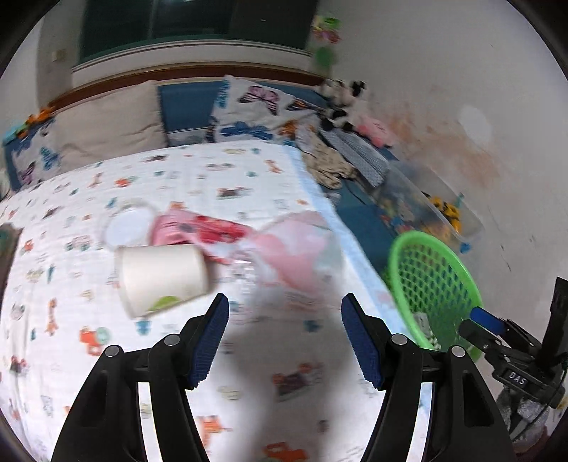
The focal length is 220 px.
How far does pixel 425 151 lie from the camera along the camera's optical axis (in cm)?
84.0

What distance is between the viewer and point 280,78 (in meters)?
1.193

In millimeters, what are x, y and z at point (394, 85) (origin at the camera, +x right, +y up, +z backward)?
(614, 865, -859)

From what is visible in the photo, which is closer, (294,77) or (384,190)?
(384,190)

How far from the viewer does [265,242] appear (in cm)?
22.6

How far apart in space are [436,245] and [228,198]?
0.412 meters

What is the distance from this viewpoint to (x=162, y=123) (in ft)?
2.767

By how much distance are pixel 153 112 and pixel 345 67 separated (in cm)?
126.3

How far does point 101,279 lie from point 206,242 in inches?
5.94

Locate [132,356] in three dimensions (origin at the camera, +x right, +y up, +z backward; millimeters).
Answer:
(-61, -46, -64)

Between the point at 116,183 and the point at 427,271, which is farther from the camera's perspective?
the point at 427,271

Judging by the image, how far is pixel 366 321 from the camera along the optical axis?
88mm

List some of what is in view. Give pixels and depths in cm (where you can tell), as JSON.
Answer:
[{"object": "round white lid", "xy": [124, 227], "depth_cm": 25.5}, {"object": "table", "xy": [65, 361]}, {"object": "white paper cup", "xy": [162, 279], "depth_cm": 17.2}]

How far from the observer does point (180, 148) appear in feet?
1.379

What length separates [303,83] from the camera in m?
1.266

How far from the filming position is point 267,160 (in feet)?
1.440

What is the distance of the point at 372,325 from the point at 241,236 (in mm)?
209

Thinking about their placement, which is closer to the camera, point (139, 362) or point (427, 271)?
point (139, 362)
